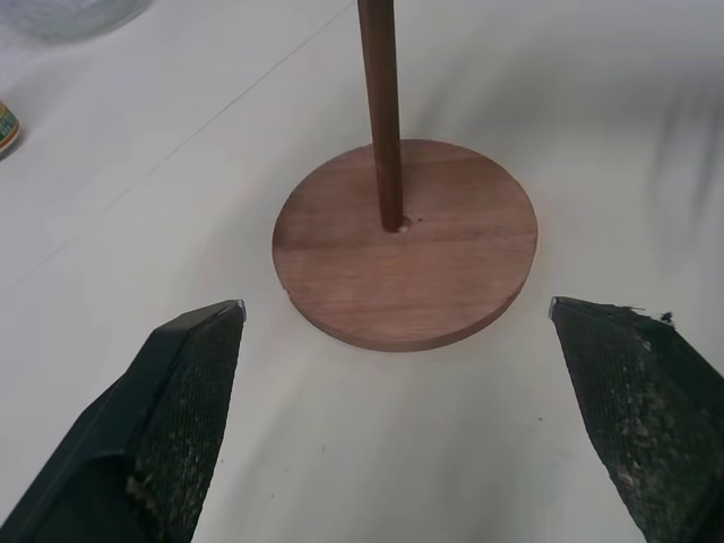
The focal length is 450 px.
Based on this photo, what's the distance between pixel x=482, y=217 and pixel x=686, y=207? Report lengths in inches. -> 4
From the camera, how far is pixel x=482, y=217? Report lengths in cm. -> 23
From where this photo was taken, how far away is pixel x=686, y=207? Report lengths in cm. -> 23
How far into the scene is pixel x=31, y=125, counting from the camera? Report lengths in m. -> 0.36
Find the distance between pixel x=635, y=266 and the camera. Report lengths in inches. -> 8
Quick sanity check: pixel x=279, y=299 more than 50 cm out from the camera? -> no
